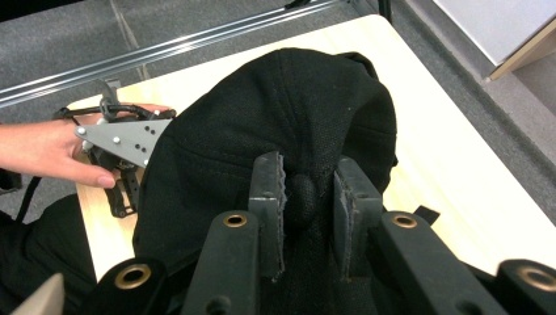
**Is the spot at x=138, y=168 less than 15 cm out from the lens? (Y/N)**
N.

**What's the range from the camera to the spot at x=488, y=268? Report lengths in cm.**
Roughly 38.4 cm.

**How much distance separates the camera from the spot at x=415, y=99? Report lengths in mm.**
Roughly 490 mm.

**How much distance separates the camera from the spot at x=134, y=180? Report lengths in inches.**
Roughly 13.1 in.

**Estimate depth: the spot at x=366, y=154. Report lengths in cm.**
Roughly 16.5 cm.

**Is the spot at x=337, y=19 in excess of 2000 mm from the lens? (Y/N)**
N.

